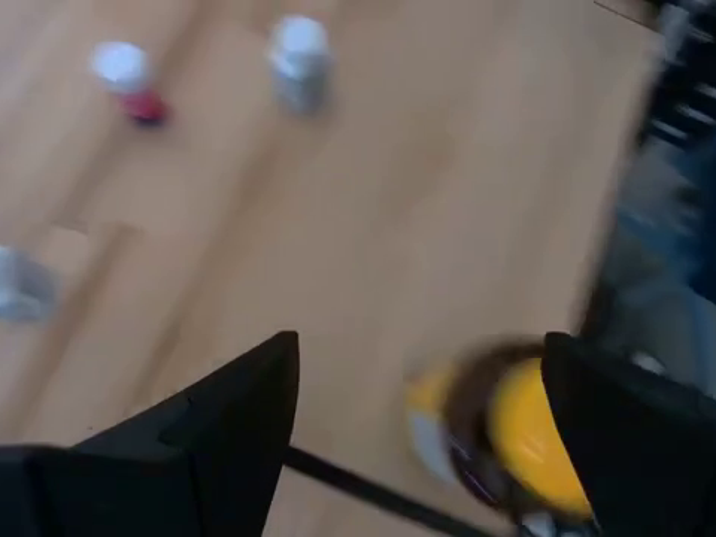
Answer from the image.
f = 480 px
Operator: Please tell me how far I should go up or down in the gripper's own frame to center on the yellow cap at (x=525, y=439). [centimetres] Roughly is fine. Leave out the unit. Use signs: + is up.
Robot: -5
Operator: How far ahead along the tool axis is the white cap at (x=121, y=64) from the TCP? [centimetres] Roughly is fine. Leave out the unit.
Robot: 34
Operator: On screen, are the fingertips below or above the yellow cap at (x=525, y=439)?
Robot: above
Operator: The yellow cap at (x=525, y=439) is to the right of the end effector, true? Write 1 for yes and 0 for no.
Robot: 1
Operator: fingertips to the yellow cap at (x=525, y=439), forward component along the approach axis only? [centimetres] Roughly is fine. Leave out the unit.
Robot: 4
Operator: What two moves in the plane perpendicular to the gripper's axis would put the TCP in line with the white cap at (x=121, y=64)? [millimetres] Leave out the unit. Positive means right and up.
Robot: [-228, 82]
